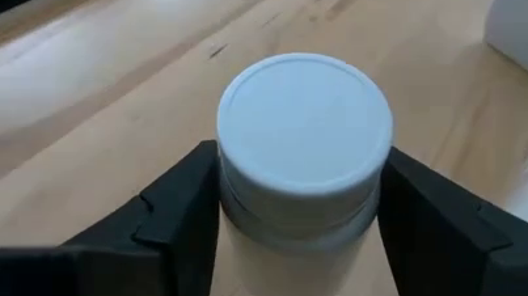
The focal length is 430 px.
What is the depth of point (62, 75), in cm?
22.0
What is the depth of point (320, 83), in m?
0.094
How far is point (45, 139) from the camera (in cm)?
19.3
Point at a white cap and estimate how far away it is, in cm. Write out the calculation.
Position in the image: (304, 125)
Edge pixels: (304, 54), (304, 233)
Size in pixels = 233 - 54 = 179 px
Actual size ≈ 3.9 cm
Distance = focal length × actual size / size in pixels = 430 × 3.9 / 179 = 9.4 cm
